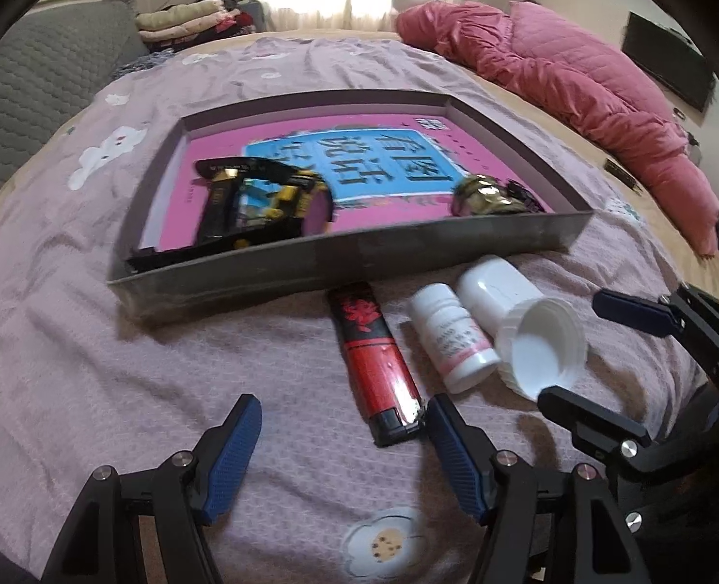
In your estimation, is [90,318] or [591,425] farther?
[90,318]

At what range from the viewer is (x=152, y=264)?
0.12 m

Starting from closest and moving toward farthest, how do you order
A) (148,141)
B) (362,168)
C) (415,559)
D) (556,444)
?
(415,559) < (556,444) < (362,168) < (148,141)

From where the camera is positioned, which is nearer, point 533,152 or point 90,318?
point 90,318

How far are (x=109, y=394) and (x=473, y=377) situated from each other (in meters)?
0.17

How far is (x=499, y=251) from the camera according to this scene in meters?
0.17

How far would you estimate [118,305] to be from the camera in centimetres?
12.6

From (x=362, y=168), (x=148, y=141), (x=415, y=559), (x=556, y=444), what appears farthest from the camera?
(x=148, y=141)

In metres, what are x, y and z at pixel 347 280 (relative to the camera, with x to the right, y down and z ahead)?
(-0.006, -0.006, 0.147)

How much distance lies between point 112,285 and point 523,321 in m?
0.19

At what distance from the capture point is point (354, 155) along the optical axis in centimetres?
21.9

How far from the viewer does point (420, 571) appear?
0.244ft

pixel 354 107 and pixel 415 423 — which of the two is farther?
pixel 354 107

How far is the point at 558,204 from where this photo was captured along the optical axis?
19.4 cm

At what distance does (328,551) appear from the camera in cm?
7.7

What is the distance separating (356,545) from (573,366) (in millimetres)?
129

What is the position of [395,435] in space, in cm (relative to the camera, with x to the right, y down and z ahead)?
(1.4, 5.4, 10.4)

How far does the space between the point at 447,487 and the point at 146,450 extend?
0.13m

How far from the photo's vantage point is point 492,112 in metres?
0.38

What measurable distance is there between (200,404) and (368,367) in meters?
0.07

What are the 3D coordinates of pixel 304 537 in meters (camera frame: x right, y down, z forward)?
(-0.019, 0.088, 0.079)

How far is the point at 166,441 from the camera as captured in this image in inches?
3.68

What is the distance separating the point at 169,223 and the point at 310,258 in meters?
0.12
